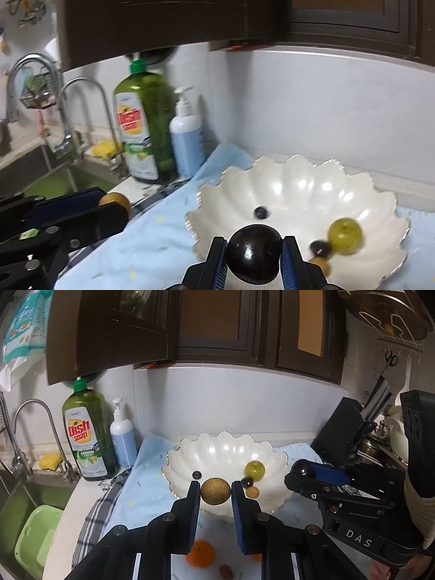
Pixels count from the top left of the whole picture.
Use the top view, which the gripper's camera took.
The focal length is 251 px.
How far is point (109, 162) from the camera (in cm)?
60.3
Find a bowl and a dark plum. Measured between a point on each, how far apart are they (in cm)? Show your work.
Bowl: pixel (291, 177), depth ≈ 42.1 cm
Dark plum: pixel (253, 254), depth ≈ 10.5 cm
Difference across the image ≈ 7.1 cm
Depth difference = 42.1 − 10.5 = 31.6 cm
Straight-line distance = √(difference across the image² + depth difference²) = √(7.1² + 31.6²) = 32.4 cm
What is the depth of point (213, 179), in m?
0.482
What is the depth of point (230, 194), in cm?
38.7
